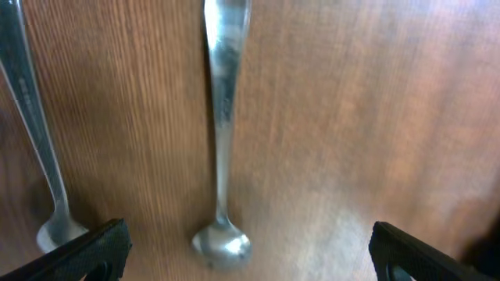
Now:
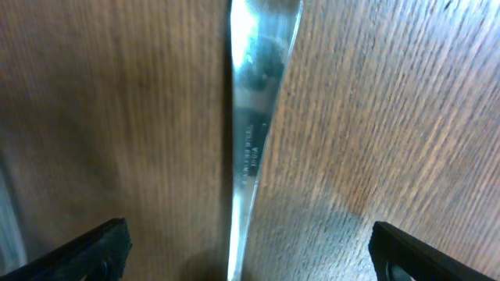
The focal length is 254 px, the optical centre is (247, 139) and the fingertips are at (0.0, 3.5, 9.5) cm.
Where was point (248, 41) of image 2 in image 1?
[217, 28]
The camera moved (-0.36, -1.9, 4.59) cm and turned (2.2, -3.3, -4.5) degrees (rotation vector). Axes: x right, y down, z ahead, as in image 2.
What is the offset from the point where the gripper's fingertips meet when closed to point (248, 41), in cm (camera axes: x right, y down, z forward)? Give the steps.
In image 1: (217, 28)
Lens distortion: small
Corrected for the turn = (217, 28) rotated by (-2.2, 3.3, 4.5) degrees = (240, 38)
Shift in x = 240 - 248 = -8 px, too small to triangulate
Depth by eye ≈ 7.7 cm
Right of the camera = (x - centre x) · depth / focal length = (248 - 247) · 7.7 / 254 = 0.0 cm
Down from the camera = (y - centre y) · depth / focal length = (41 - 139) · 7.7 / 254 = -3.0 cm
Offset = (right, down, depth) - fingertips = (0.0, -3.0, 7.7) - (0.0, 3.5, 9.5) = (0.0, -6.5, -1.8) cm
Between the fingers? no
